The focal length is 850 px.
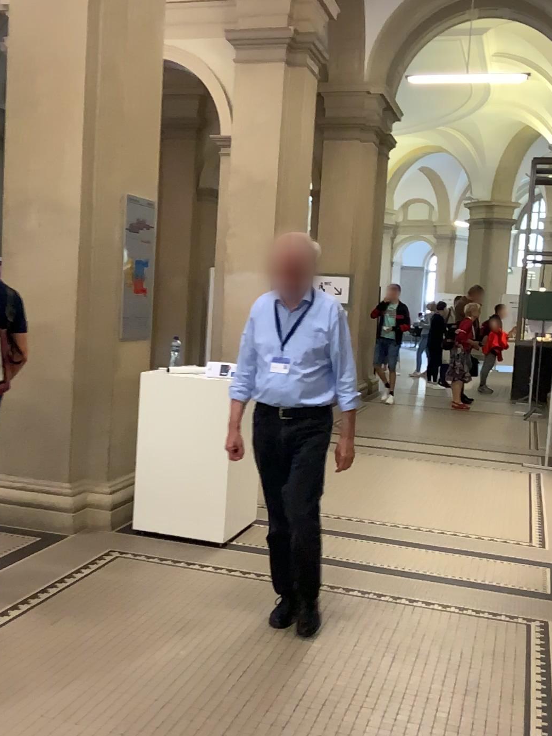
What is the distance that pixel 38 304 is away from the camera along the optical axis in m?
4.91

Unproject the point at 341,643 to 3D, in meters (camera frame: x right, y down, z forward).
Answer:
(0.29, 1.20, 3.72)

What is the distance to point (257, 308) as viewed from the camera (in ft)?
12.9

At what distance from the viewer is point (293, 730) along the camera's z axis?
2.94 metres

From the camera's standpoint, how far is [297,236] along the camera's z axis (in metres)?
3.72

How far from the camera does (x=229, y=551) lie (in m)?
4.90

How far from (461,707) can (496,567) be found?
5.69 feet

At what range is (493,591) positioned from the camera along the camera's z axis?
4.52 meters

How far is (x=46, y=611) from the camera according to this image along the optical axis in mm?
3888

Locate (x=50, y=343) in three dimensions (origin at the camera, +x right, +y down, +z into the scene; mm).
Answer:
(-1322, -141, 4963)

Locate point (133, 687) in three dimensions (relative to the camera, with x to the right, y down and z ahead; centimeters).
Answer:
(-53, 119, 319)

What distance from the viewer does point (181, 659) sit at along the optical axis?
345 cm

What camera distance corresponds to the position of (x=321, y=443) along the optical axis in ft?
12.4
